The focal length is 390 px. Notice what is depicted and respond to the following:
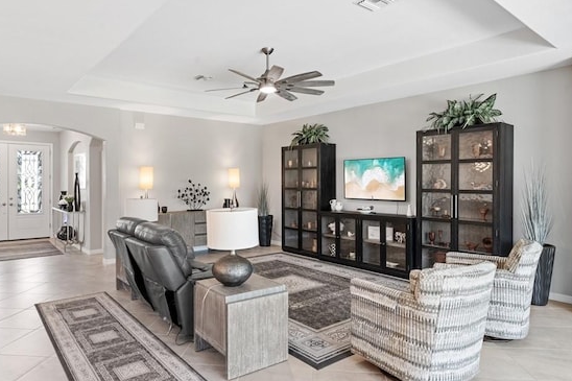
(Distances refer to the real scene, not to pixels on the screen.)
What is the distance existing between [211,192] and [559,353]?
20.6ft

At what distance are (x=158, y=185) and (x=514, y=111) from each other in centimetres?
592

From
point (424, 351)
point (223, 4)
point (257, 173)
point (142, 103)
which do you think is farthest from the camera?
point (257, 173)

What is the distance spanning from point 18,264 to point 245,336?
5.63m

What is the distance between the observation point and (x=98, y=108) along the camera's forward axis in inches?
255

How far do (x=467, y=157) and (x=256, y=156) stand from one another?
15.8 ft

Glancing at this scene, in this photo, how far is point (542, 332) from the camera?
3719 millimetres

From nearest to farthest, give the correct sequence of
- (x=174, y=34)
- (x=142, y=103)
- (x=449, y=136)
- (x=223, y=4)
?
(x=223, y=4)
(x=174, y=34)
(x=449, y=136)
(x=142, y=103)

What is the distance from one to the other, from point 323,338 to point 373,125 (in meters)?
4.10

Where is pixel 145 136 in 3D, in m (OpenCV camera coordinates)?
(-2.64, -1.02, 7.17)

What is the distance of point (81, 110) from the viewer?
6283 millimetres

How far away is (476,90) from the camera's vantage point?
5.34 metres

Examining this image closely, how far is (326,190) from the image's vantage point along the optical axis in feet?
23.3

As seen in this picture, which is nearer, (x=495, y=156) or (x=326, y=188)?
(x=495, y=156)

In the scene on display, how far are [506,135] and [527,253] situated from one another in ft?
6.42

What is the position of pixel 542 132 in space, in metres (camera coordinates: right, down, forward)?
(3.07, -0.70, 4.79)

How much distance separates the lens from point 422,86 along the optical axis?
5431 millimetres

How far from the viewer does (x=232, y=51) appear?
15.6 ft

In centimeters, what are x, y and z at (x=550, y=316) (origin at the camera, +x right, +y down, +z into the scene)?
(274, 131, 415)

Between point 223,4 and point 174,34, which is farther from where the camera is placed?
point 174,34

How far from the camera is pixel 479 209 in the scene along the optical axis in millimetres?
5025

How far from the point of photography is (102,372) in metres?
2.84

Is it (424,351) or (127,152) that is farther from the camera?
(127,152)
